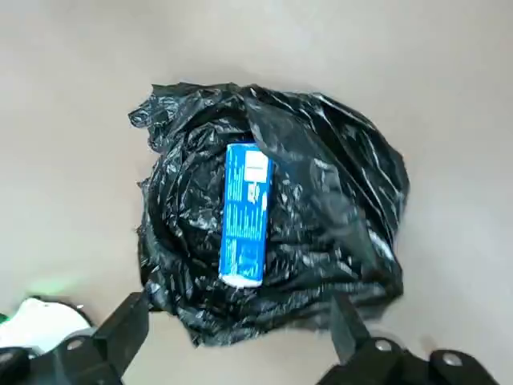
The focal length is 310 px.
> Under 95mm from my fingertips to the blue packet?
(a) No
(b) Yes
a
